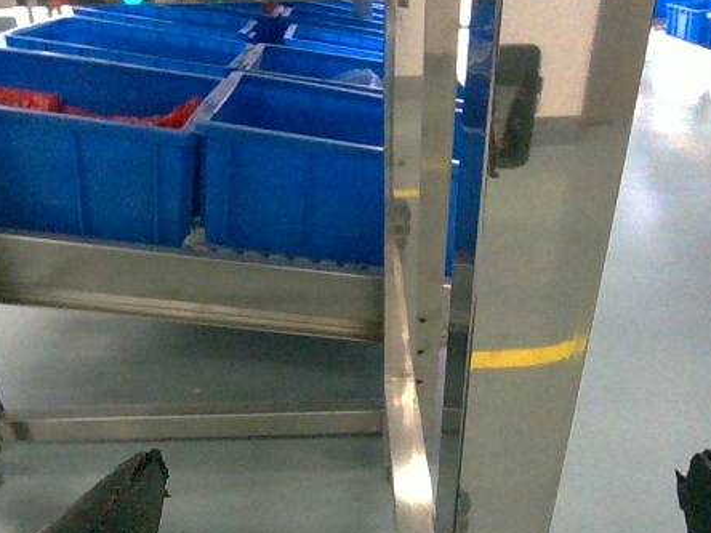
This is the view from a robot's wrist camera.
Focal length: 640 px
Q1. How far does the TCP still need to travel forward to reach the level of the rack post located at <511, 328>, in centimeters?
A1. Estimated 8.9 centimeters.

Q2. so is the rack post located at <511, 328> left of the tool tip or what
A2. no

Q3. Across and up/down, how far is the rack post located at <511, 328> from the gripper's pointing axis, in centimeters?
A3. Move the gripper 3.4 centimeters right and 2.7 centimeters down.

